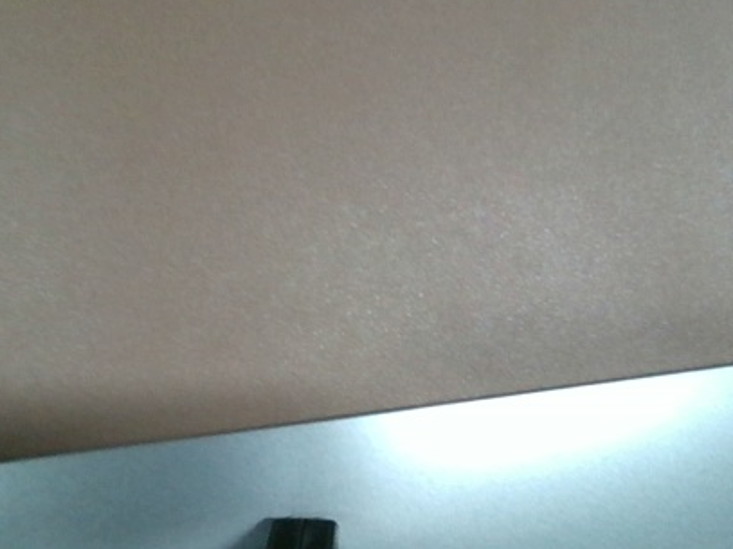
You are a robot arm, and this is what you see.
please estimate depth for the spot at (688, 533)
17.8 cm
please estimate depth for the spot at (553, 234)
18.9 cm
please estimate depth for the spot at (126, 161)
17.5 cm
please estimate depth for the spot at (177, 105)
17.9 cm
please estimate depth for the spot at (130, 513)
15.9 cm
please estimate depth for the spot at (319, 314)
17.7 cm
